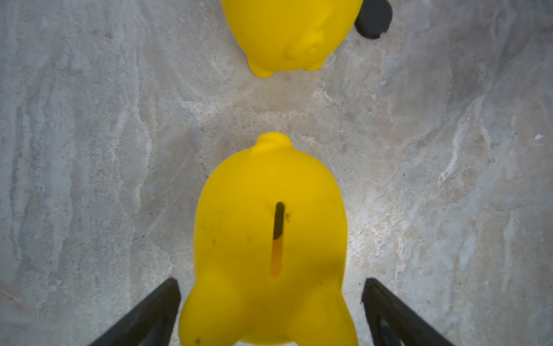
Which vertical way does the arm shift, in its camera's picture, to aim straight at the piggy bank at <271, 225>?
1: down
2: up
2

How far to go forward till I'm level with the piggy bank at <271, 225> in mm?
8 mm

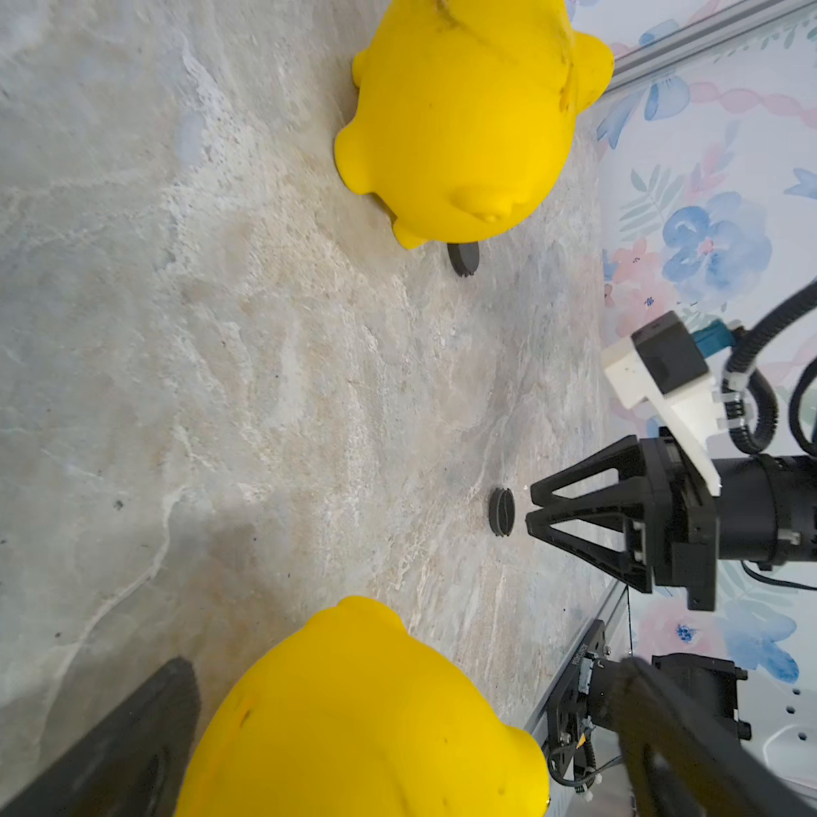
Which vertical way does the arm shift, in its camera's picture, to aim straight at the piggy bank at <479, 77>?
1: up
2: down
1

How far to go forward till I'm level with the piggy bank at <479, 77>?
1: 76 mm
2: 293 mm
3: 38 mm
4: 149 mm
4

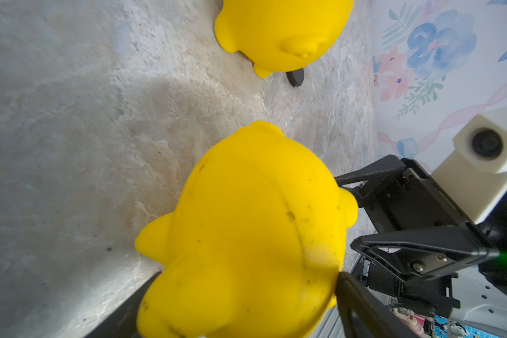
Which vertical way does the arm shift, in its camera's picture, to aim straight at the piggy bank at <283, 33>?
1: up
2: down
1

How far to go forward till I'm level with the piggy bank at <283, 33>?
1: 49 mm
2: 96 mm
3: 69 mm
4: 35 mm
2

